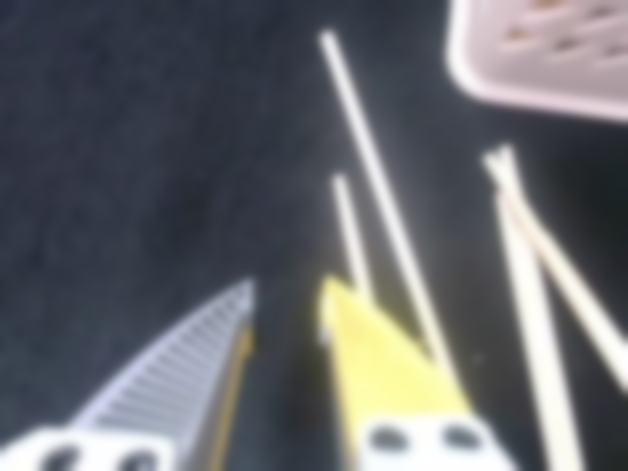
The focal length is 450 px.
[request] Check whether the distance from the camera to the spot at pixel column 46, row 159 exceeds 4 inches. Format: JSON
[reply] {"estimate": true}
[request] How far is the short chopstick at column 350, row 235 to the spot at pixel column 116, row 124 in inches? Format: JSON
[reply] {"estimate_in": 3.9}
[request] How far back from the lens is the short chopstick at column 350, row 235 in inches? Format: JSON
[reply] {"estimate_in": 6.4}
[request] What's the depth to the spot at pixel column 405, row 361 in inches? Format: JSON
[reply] {"estimate_in": 3.6}
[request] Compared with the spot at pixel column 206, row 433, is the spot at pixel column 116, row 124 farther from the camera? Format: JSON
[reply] {"estimate": true}
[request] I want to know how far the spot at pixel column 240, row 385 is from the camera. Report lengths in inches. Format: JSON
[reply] {"estimate_in": 6.0}
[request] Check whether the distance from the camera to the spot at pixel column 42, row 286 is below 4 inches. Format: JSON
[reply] {"estimate": false}
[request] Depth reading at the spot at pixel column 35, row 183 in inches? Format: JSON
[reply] {"estimate_in": 6.5}
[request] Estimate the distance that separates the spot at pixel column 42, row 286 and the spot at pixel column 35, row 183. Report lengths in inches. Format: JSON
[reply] {"estimate_in": 1.5}
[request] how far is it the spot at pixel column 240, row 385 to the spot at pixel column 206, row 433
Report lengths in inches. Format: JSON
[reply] {"estimate_in": 2.6}
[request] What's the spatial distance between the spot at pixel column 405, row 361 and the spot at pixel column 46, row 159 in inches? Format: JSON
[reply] {"estimate_in": 5.9}
